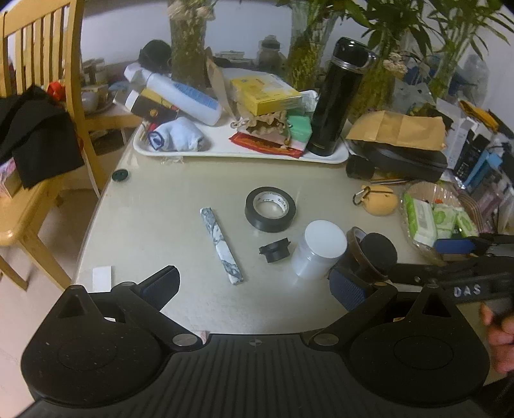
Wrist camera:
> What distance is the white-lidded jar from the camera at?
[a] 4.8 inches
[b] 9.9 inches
[b] 9.9 inches
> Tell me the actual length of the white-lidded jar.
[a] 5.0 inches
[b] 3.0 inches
[b] 3.0 inches
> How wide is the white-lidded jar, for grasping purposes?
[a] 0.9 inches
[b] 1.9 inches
[b] 1.9 inches
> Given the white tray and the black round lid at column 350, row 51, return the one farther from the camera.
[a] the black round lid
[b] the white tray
[b] the white tray
